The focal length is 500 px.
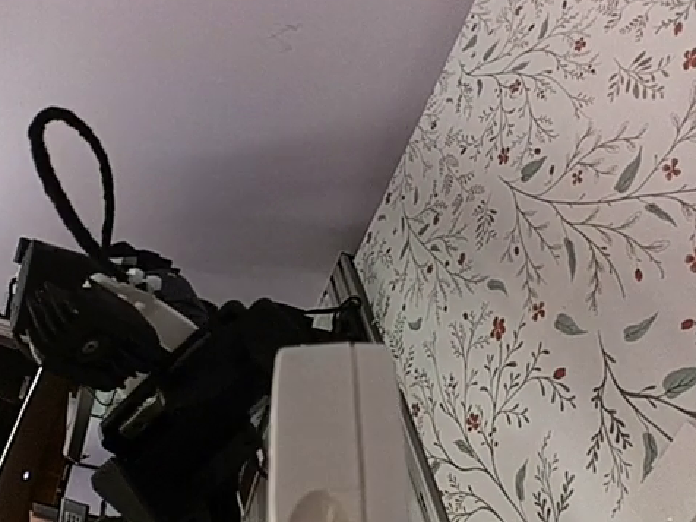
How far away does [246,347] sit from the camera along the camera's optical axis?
0.22 m

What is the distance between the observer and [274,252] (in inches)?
30.15

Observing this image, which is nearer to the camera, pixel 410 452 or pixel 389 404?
pixel 389 404

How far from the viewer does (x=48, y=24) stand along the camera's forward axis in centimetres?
54.6

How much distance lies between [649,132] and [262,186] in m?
0.54

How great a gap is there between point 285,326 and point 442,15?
0.58 metres

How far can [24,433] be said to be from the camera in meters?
4.07

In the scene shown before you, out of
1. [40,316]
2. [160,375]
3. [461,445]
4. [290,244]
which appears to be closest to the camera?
[40,316]

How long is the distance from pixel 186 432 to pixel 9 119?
630 millimetres

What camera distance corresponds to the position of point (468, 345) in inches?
16.36

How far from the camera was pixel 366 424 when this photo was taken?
6.5cm

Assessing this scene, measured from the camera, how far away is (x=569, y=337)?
30.9cm

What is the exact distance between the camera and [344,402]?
0.219ft

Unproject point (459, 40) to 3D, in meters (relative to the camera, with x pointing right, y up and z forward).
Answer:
(0.146, 0.287, 0.597)

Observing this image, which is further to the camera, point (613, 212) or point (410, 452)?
point (410, 452)

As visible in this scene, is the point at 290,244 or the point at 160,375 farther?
the point at 290,244

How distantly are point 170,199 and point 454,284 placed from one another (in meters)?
0.44

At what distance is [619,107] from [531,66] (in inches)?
5.49

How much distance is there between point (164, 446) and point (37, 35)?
24.56 inches

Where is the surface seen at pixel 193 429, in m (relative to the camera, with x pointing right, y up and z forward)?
(-0.073, -0.080, 0.220)

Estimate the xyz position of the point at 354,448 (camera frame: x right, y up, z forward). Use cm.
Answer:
(0.1, -2.4, 6.2)

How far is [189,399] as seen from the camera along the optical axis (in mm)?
212

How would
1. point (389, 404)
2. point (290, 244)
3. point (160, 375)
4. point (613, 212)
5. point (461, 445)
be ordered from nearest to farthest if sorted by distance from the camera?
1. point (389, 404)
2. point (160, 375)
3. point (613, 212)
4. point (461, 445)
5. point (290, 244)
